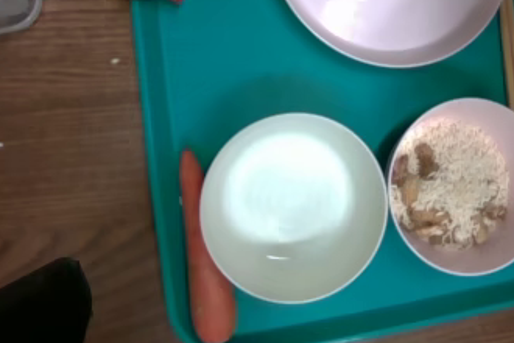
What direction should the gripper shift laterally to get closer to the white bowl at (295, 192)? left
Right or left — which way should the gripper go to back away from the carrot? right
